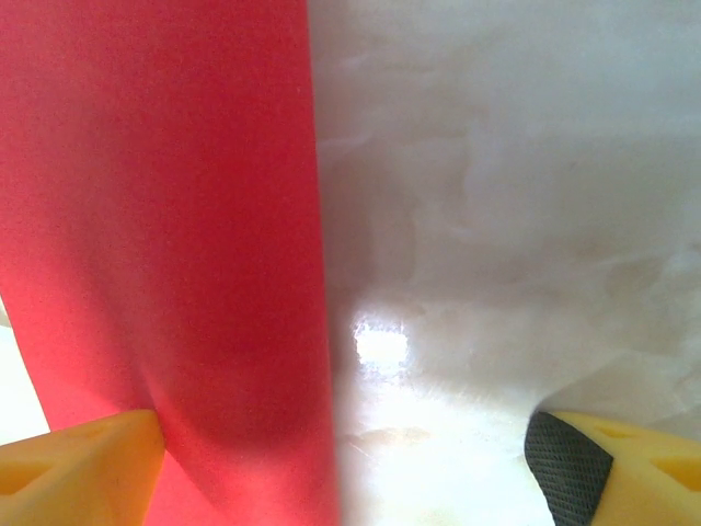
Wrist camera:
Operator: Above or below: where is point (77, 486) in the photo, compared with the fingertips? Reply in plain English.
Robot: Point (77, 486) appears below the fingertips in the photo.
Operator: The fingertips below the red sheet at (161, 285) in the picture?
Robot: yes
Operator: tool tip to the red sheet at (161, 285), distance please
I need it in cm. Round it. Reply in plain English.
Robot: roughly 5 cm
